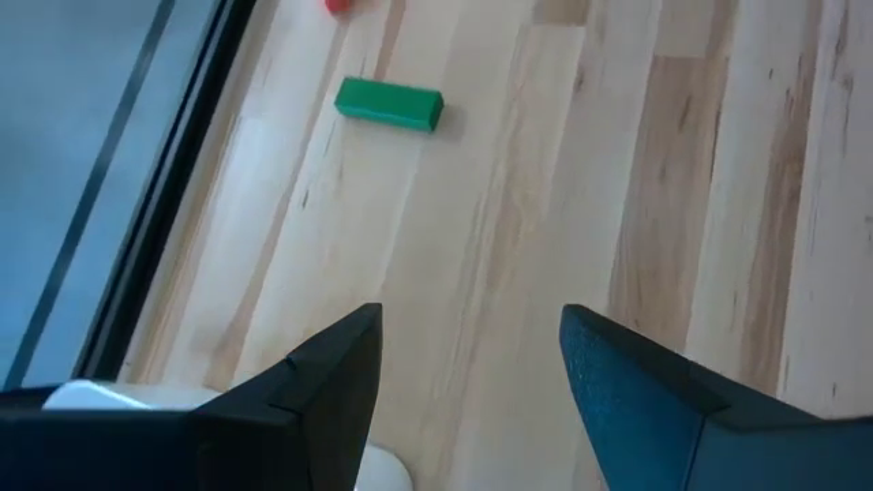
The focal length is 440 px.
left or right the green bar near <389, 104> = left
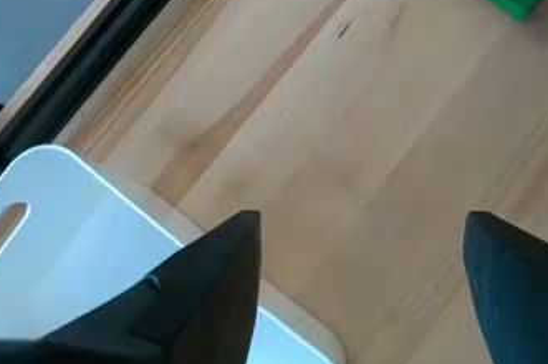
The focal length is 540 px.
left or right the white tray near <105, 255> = left
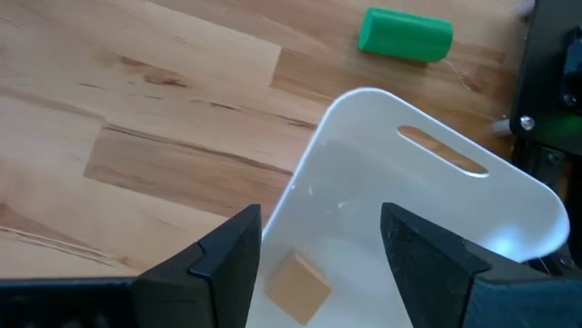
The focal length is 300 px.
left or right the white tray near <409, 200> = right
